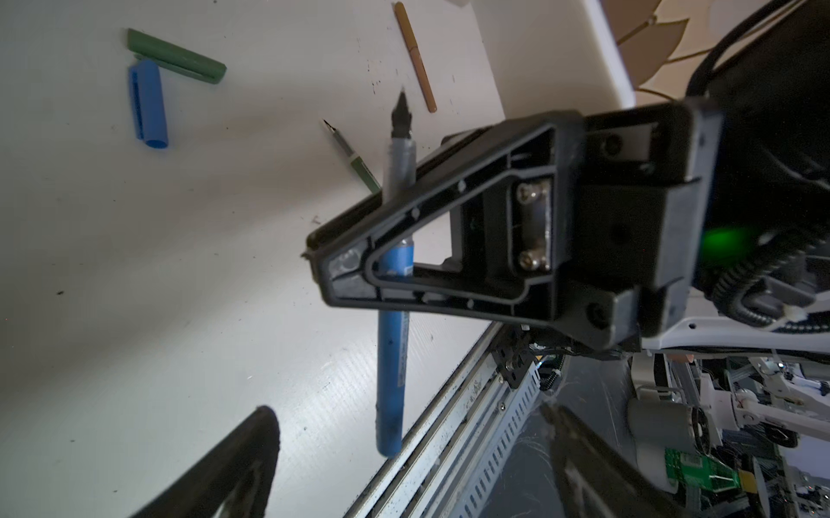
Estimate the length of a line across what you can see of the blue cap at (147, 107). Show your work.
True span ≈ 5.9 cm
Edges: (141, 60), (153, 148)
Apparent span = √((153 − 141)² + (148 − 60)²) = 89 px
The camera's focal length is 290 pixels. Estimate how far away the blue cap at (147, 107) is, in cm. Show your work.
Depth = focal length × true span / apparent span = 290 × 5.9 / 89 = 19.2 cm
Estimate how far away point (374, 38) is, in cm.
36.0
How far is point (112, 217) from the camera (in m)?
0.19
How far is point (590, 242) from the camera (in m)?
0.09
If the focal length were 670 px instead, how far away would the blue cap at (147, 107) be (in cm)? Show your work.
Depth = focal length × true span / apparent span = 670 × 5.9 / 89 = 44.4 cm
